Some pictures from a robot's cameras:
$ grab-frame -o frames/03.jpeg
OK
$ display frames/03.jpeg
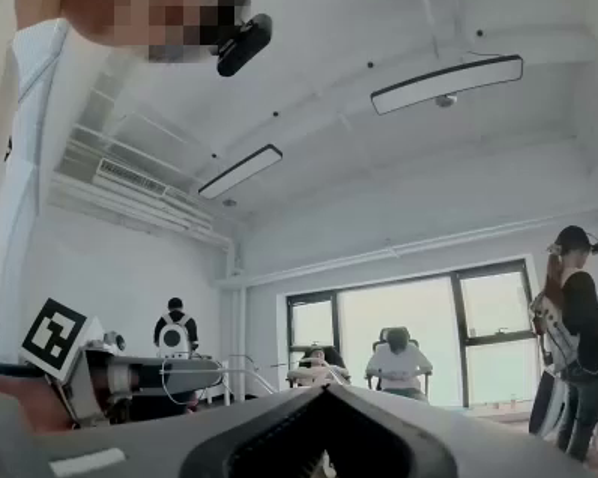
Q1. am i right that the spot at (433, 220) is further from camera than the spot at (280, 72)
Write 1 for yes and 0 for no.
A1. 1

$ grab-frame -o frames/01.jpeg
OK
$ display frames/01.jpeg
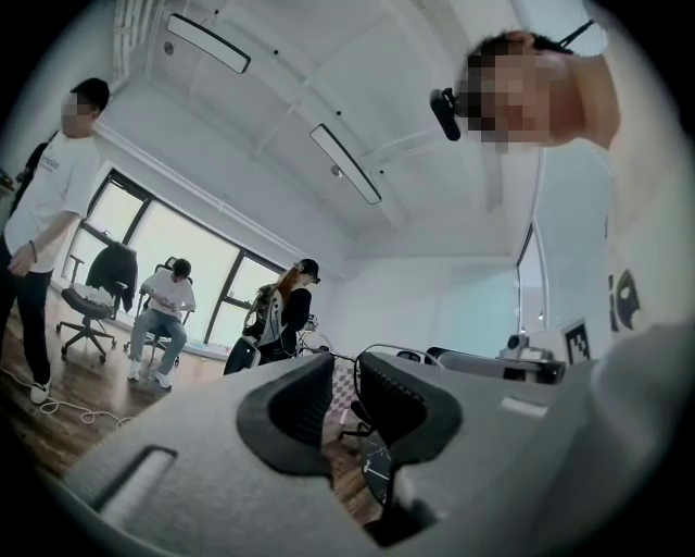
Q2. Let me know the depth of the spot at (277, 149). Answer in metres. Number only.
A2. 2.29

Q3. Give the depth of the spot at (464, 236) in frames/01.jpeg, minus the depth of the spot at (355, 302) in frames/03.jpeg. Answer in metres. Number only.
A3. -0.71

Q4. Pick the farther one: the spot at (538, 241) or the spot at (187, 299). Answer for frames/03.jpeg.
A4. spot at (187, 299)

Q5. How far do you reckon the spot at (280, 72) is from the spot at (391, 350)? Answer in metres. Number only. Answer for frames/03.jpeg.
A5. 3.08

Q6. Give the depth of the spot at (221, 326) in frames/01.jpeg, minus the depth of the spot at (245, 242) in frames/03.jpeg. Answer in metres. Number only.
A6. -1.96

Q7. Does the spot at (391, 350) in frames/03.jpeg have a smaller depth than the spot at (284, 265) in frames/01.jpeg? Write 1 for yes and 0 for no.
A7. 1

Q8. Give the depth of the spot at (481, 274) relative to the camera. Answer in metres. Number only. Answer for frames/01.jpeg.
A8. 2.30

